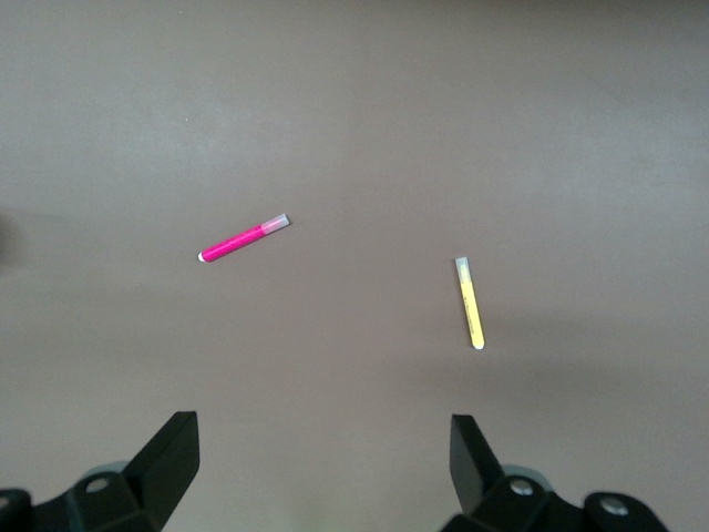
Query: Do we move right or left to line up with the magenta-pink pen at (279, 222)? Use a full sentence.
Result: The side of the gripper that the magenta-pink pen at (279, 222) is on is the left.
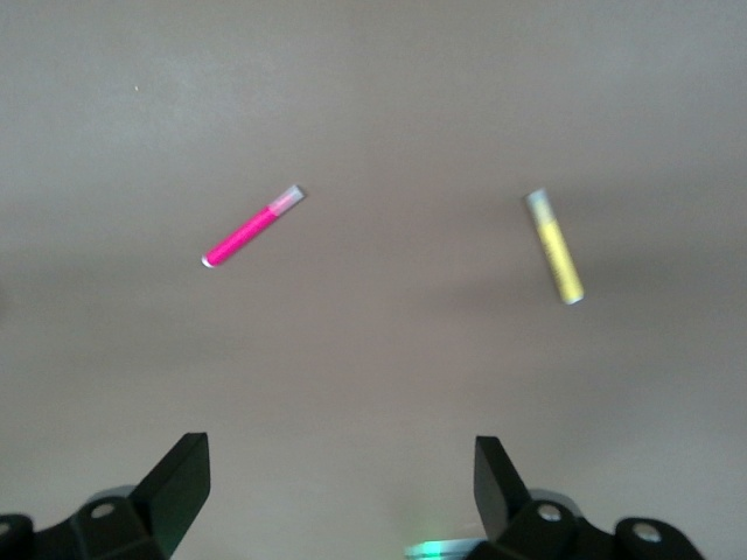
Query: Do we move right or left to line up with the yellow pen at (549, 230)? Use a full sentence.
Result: The side of the gripper that the yellow pen at (549, 230) is on is the right.
